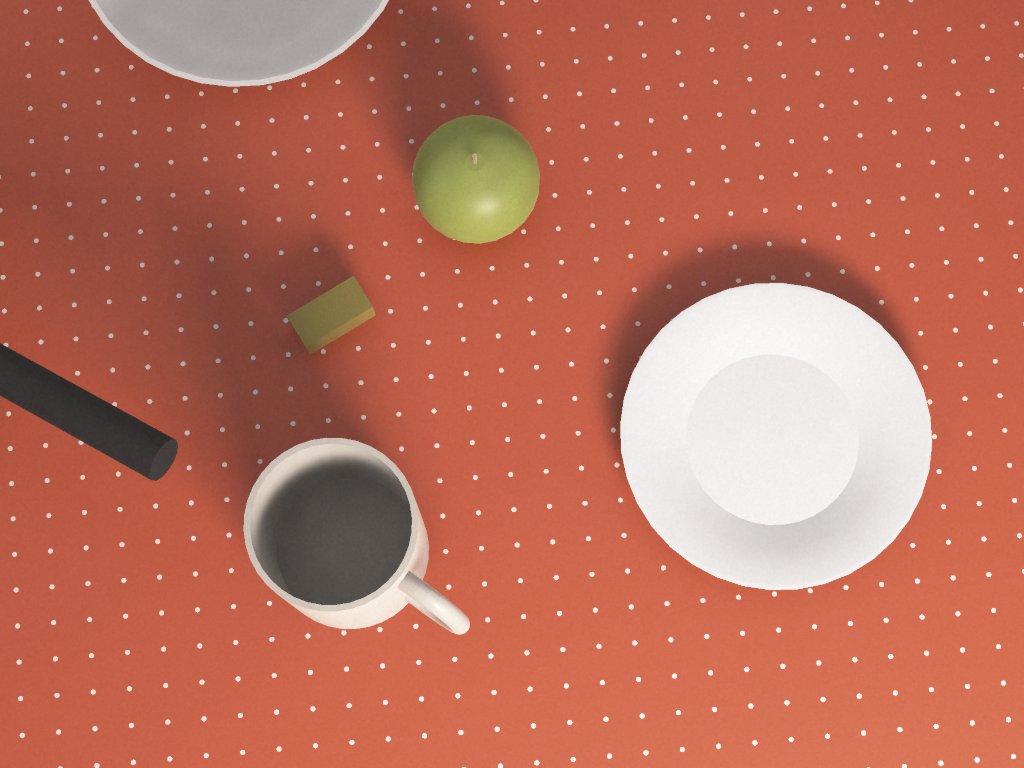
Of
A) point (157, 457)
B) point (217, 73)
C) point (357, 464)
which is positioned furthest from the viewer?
point (217, 73)

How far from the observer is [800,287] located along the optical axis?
3.438ft

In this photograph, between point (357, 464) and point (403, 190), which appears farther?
point (403, 190)

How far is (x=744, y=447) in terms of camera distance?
3.434 feet

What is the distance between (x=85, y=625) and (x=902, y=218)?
0.482 m

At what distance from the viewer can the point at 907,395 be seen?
3.409ft

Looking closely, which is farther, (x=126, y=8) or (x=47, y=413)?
(x=126, y=8)

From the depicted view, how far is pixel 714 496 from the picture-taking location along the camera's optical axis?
1042mm

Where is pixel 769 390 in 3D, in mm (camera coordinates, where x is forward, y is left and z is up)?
(1053, -136, -3)

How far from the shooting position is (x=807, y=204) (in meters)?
1.076

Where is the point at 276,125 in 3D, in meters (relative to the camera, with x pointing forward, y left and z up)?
(1.086, 0.128, 0.140)

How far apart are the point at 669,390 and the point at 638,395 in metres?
0.018

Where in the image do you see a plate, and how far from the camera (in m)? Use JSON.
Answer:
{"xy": [776, 436], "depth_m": 1.048}

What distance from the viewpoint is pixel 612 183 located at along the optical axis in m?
1.079

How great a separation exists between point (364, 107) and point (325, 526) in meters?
0.230

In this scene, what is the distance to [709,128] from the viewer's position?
1.085 m

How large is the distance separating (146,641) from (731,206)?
38.5 centimetres

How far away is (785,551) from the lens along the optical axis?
1.029 meters
